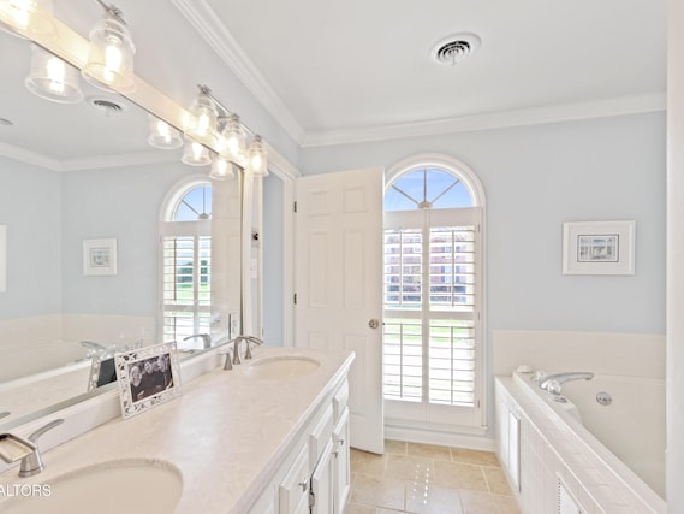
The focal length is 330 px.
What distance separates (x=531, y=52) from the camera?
1794 mm

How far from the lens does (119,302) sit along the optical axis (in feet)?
3.59

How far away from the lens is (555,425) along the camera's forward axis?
1.62 meters

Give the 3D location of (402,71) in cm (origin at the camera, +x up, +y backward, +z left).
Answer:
(108, -192, -34)

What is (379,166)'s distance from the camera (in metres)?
2.54

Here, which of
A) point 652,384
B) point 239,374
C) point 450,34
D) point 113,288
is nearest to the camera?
point 113,288

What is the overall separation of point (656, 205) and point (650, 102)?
68 cm

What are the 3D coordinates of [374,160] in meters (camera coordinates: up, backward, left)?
(0.79, -2.70, -0.26)

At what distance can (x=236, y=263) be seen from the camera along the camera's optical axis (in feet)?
5.73

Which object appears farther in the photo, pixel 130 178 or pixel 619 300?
pixel 619 300

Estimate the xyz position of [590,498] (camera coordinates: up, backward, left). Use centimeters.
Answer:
(-83, -116, -85)

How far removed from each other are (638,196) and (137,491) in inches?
122

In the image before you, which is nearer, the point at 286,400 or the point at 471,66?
the point at 286,400

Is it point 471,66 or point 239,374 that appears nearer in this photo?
point 239,374

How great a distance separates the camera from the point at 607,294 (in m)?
2.36

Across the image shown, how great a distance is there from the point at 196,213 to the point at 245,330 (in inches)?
28.9

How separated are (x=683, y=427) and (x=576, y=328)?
82.2 inches

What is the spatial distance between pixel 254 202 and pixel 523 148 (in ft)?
6.54

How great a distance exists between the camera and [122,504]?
691mm

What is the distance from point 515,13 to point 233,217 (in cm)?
163

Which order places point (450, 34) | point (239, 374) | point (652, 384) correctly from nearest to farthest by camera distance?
point (239, 374) < point (450, 34) < point (652, 384)

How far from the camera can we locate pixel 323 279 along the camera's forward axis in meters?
2.47

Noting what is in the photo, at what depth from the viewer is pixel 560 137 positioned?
2.43 metres
